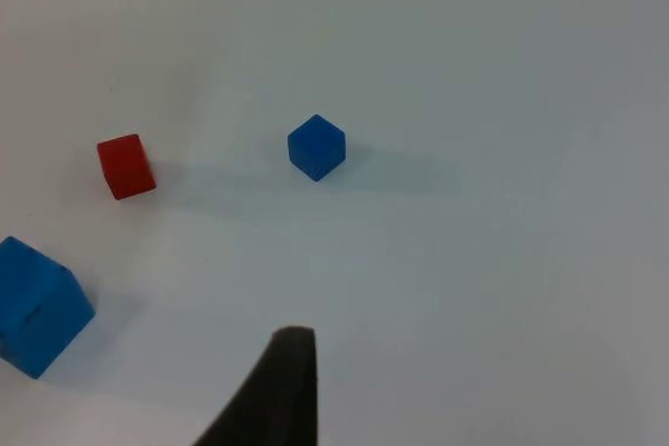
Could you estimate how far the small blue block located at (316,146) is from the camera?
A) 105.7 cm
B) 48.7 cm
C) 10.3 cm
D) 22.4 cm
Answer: B
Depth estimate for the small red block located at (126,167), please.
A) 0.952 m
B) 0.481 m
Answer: B
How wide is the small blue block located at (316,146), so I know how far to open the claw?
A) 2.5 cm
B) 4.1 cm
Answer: B
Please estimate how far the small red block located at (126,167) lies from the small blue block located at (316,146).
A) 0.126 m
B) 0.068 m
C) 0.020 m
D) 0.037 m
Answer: A
